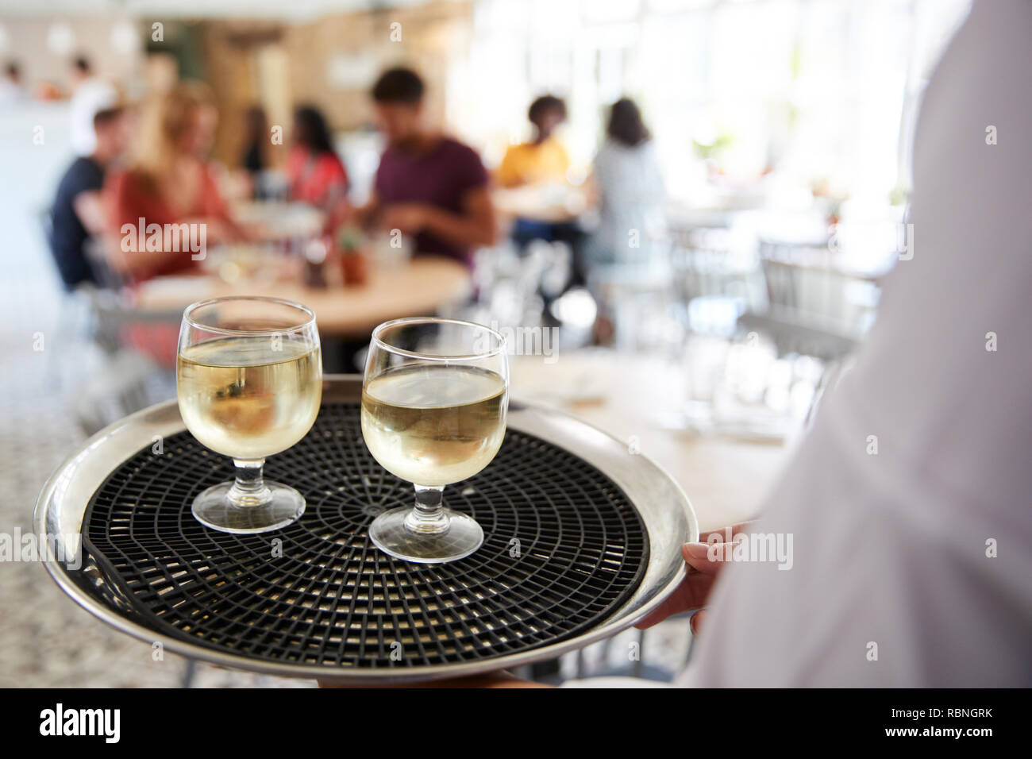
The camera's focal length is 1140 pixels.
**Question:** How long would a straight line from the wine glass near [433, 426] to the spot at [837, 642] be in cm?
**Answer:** Roughly 23.4cm.

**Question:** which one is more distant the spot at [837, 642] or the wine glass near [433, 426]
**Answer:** The more distant is the wine glass near [433, 426].

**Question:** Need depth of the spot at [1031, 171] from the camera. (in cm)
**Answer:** Roughly 49.7cm.

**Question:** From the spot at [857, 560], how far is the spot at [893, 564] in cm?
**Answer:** I'd say 1.5cm.

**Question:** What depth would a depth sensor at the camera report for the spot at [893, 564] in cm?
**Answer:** About 50.0cm.

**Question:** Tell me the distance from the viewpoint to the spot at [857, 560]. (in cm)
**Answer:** About 50.3cm from the camera.

